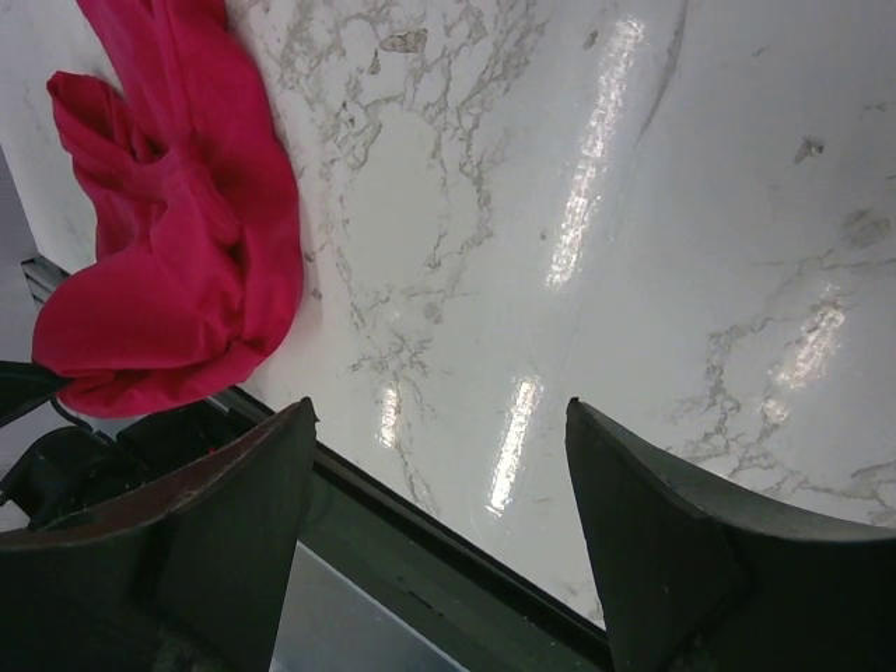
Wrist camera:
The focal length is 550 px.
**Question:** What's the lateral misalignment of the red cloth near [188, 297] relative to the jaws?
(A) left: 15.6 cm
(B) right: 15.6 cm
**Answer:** (A)

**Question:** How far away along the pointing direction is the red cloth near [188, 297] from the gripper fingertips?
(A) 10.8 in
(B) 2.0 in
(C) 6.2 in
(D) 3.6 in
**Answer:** (C)

